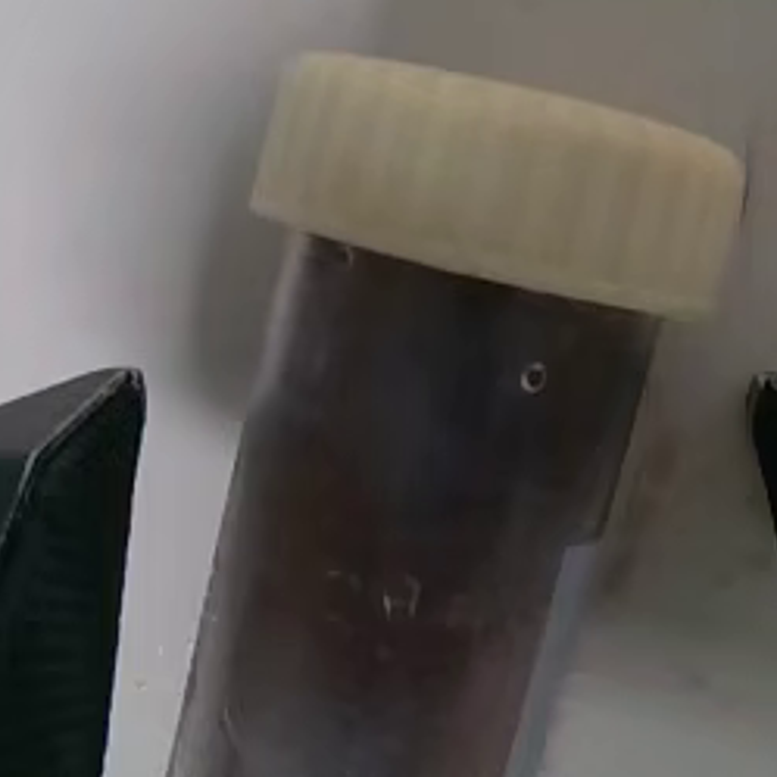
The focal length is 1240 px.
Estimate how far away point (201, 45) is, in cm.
11.3
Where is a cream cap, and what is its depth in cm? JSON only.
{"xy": [494, 182], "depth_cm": 8.2}
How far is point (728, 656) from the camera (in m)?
0.100
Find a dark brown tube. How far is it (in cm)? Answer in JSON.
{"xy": [410, 603], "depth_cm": 8.9}
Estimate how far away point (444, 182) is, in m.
0.083
